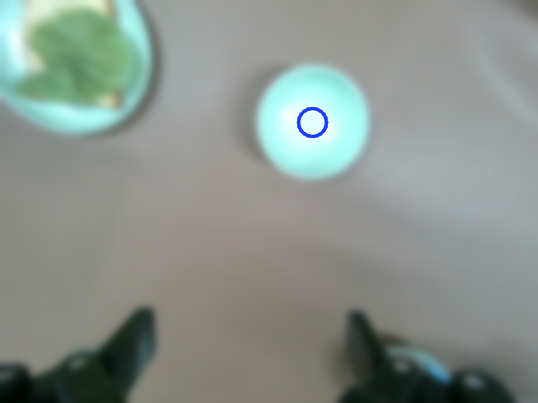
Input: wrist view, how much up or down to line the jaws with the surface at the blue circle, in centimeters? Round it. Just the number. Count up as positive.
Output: 15
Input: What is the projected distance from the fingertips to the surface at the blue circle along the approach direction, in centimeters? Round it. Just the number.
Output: 29
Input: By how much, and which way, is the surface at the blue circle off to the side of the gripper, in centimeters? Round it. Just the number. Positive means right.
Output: 6
